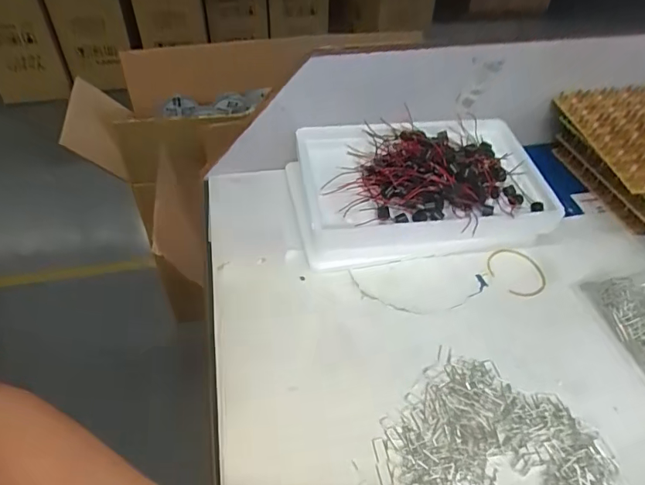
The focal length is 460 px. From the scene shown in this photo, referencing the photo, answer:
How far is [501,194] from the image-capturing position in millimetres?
460

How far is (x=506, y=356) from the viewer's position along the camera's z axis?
0.375 meters

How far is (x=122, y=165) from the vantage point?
0.928m

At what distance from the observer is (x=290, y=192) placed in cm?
54.9

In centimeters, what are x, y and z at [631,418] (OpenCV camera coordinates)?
(22.8, 13.0, 34.2)

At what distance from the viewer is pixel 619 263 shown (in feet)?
1.439

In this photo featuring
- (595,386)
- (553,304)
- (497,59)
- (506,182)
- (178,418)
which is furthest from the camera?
(178,418)

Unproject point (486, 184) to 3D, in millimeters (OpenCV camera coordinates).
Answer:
(165, -58, 465)

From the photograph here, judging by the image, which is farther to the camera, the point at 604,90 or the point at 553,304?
the point at 604,90

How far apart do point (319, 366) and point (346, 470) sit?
0.261 ft

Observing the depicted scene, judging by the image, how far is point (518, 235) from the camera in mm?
449

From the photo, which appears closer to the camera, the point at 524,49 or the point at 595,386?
the point at 595,386

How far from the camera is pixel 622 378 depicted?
36.3cm

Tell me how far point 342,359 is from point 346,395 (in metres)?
0.032

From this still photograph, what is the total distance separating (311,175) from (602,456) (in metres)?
0.376

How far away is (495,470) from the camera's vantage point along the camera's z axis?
312 millimetres

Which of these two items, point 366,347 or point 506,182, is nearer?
point 366,347

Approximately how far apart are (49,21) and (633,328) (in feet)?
6.114

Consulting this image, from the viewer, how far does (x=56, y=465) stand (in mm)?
284

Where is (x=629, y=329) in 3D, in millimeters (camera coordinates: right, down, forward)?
(254, 72, 383)

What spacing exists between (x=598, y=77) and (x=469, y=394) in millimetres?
431

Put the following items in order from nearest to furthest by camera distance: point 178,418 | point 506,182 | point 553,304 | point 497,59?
point 553,304
point 506,182
point 497,59
point 178,418

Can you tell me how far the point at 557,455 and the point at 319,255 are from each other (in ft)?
0.779
